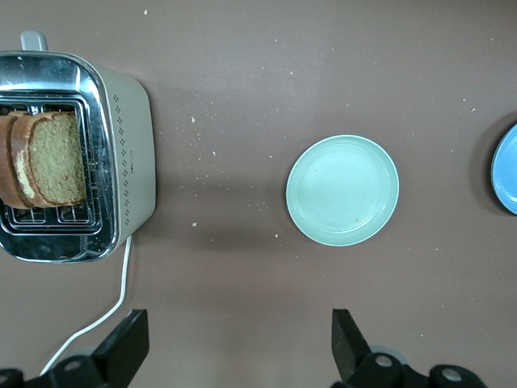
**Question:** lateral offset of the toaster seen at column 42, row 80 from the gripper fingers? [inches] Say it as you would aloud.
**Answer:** nine inches left

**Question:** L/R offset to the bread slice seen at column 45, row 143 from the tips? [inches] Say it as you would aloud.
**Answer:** nine inches left

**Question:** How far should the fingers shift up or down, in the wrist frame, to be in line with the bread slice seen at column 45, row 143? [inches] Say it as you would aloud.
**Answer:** four inches up

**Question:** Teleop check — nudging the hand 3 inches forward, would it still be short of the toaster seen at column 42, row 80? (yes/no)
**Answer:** yes

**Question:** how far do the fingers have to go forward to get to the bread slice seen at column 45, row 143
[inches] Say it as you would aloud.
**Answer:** seven inches

